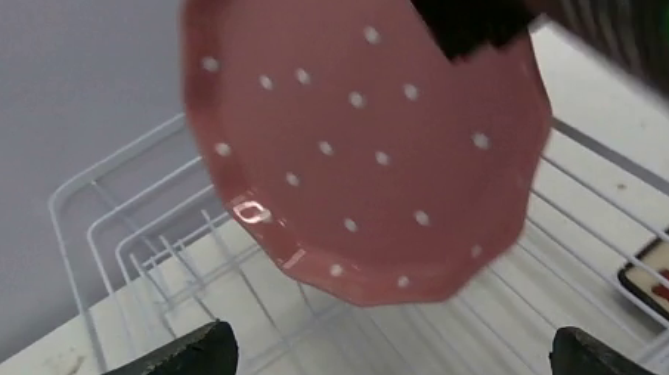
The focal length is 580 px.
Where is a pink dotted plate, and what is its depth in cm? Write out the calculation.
Pixel: (371, 158)
Edges: (185, 1), (518, 233)
Size in pixels = sqrt((518 - 185)^2 + (233 - 1)^2) = 406 px
Physical size: about 19.4 cm
Depth = focal length * physical size / size in pixels = 580 * 19.4 / 406 = 27.7 cm
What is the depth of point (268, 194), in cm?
31.9
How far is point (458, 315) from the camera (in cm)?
41.6
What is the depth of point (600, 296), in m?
0.399
